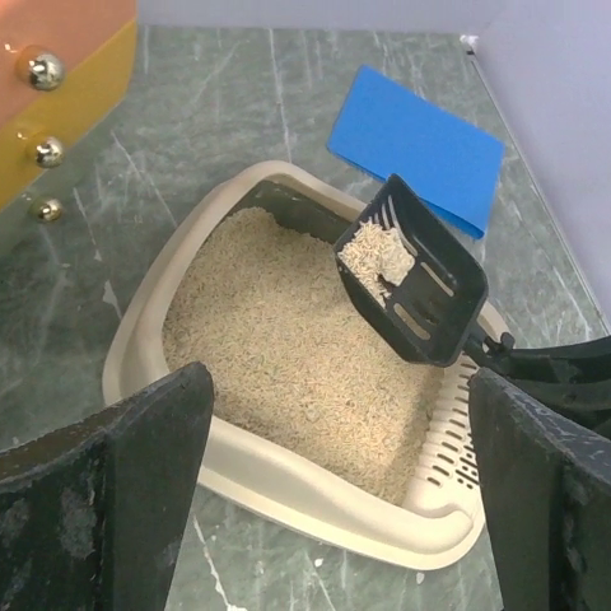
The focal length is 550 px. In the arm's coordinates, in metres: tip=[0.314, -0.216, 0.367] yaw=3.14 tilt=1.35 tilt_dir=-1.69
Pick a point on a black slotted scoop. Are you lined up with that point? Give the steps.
Black slotted scoop: at (424, 323)
Going straight down, the gripper lands at: (146, 492)
Gap right in the picture ~ 0.146 m
Gap up in the picture ~ 0.108 m
Picture right, in the arm's axes = (cos(yaw), sin(yaw)) = (cos(3.14), sin(3.14)) = (-1.000, 0.002)
Picture up, in the arm's axes = (-sin(yaw), cos(yaw)) = (-0.002, -1.000)
Move = gap right * picture right + gap up * picture up = 0.146 * (-1.000, 0.002) + 0.108 * (-0.002, -1.000) = (-0.146, -0.108) m
New position = tip + move = (0.314, -0.216) + (-0.146, -0.108) = (0.168, -0.324) m
Distance to move = sqrt((-0.146)**2 + (-0.108)**2) = 0.182 m
Lined up (within 0.02 m)? 0.182 >= 0.02, so no
